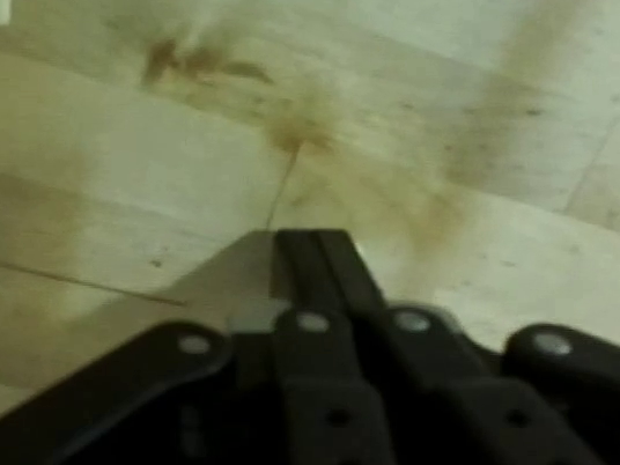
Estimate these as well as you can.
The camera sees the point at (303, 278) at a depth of 14.8 cm.
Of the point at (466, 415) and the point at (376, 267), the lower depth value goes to the point at (466, 415).
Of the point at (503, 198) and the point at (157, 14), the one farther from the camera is the point at (503, 198).
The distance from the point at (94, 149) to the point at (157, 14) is 2.8 cm.
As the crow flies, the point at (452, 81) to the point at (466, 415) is 8.6 cm.
